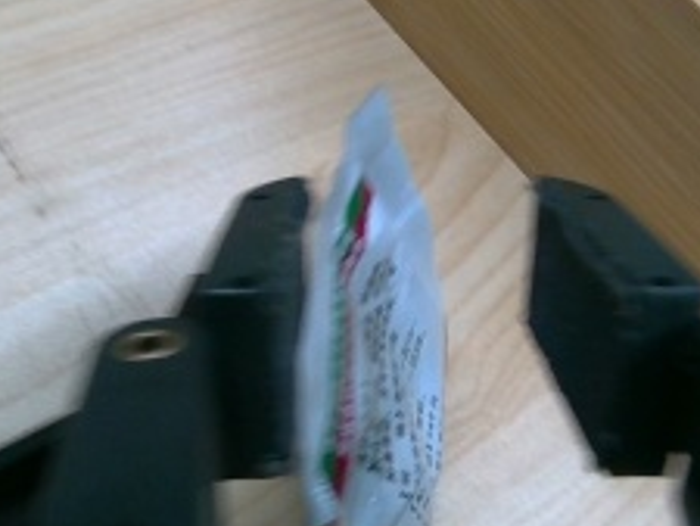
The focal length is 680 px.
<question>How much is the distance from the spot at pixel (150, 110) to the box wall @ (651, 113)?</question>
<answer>0.131 meters.</answer>
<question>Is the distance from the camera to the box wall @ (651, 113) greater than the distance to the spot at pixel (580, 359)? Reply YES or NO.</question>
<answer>YES.</answer>
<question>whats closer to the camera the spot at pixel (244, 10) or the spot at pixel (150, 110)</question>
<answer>The spot at pixel (150, 110).</answer>
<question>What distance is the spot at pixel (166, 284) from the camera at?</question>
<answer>0.157 meters.</answer>
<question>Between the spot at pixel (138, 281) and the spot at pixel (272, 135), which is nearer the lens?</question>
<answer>The spot at pixel (138, 281).</answer>
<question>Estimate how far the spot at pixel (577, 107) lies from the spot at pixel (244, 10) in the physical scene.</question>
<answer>0.105 meters.</answer>
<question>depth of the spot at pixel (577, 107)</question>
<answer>0.186 meters.</answer>
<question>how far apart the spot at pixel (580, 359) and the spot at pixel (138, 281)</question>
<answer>0.103 meters.</answer>
